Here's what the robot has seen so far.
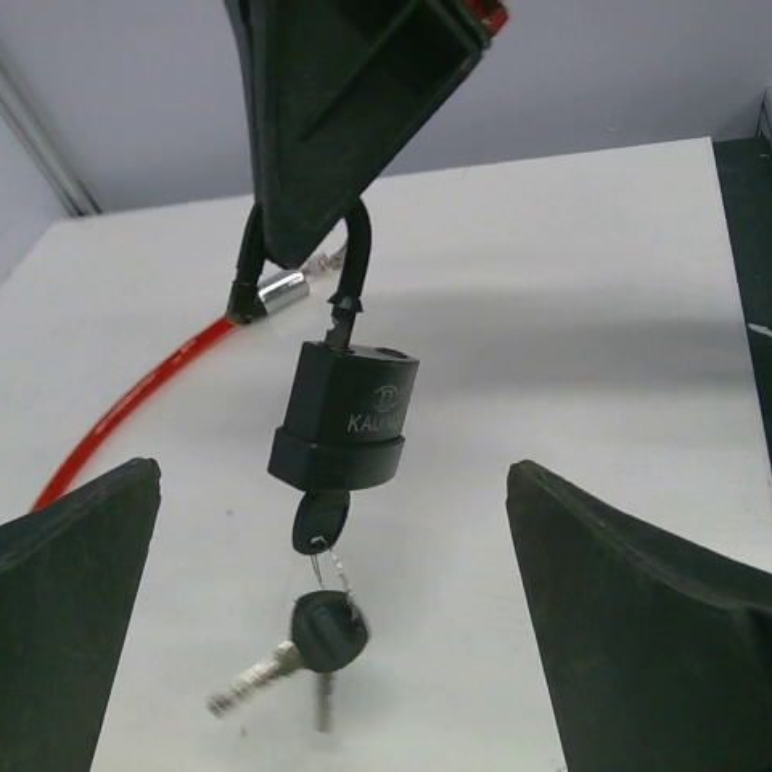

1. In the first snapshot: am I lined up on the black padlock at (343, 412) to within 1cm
no
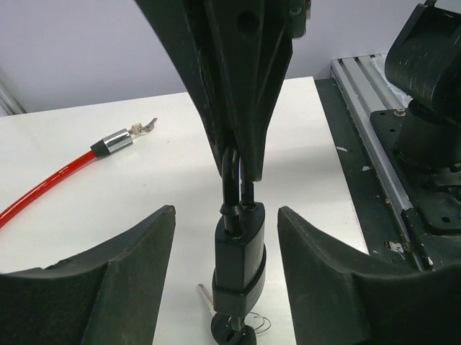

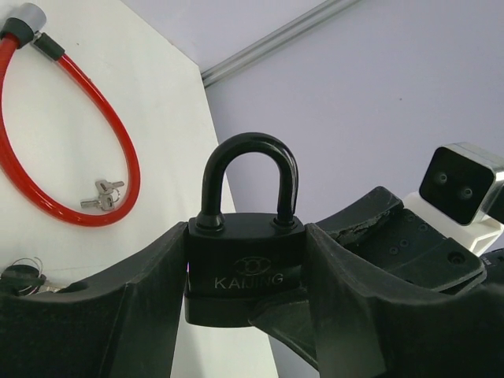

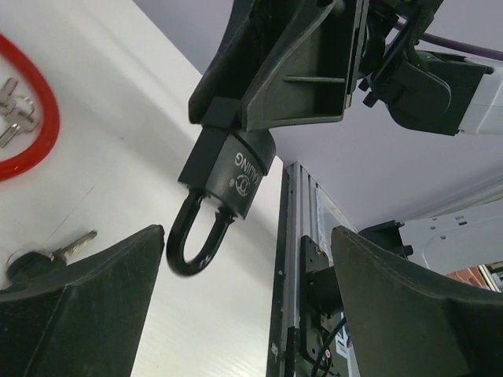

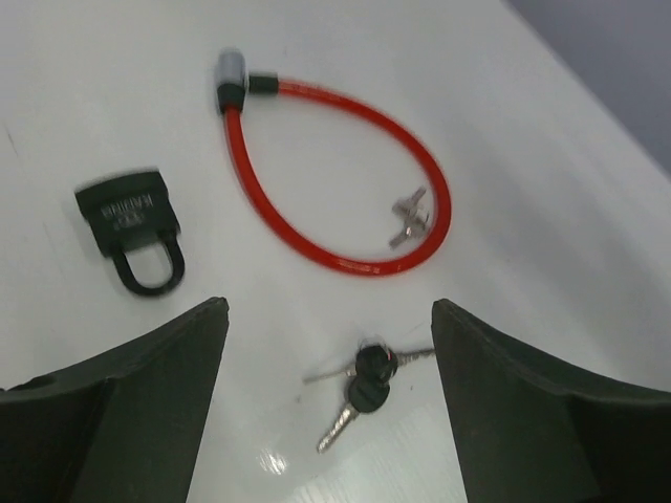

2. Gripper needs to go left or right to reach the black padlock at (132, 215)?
left
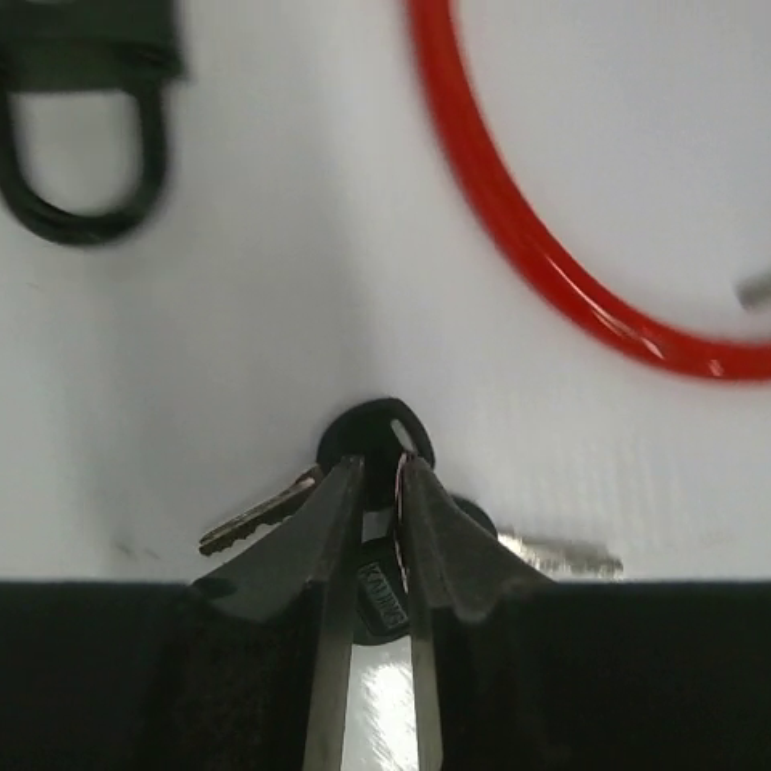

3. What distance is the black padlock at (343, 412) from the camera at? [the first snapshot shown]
20.0cm
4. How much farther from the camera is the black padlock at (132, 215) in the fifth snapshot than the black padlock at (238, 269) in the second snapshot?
13.1cm
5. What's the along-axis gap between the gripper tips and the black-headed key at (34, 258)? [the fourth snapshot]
1.0cm
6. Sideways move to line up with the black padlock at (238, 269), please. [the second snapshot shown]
0.7cm to the right
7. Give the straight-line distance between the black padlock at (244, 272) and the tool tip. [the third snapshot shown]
2.6cm
